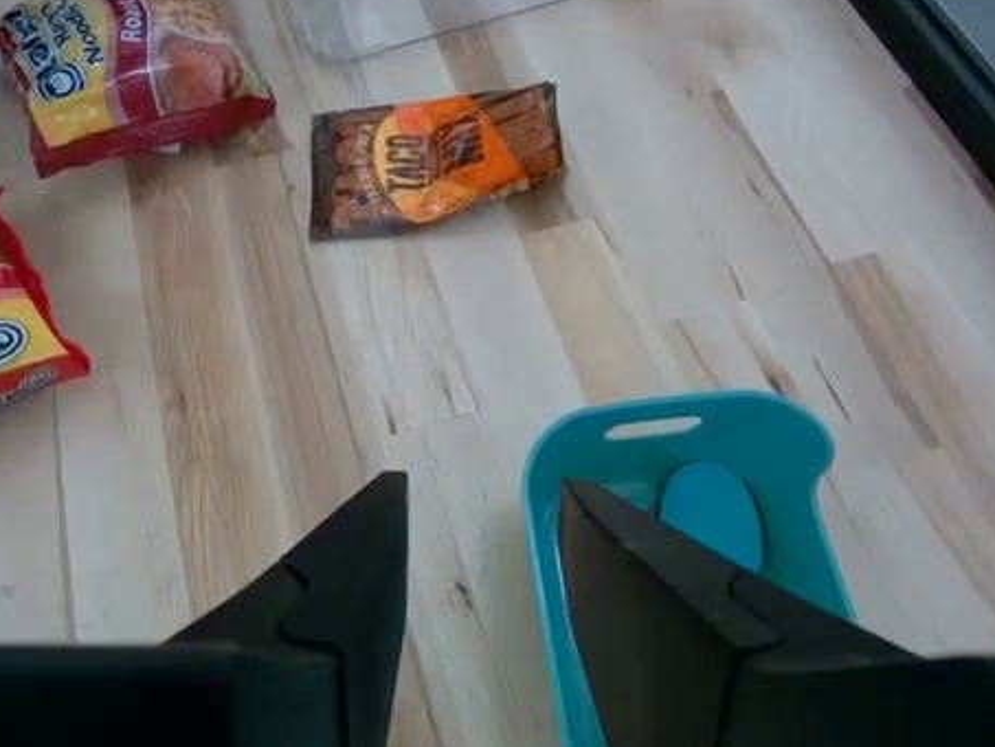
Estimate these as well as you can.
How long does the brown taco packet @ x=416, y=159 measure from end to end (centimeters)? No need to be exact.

12

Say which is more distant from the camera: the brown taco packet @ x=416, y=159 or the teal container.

brown taco packet

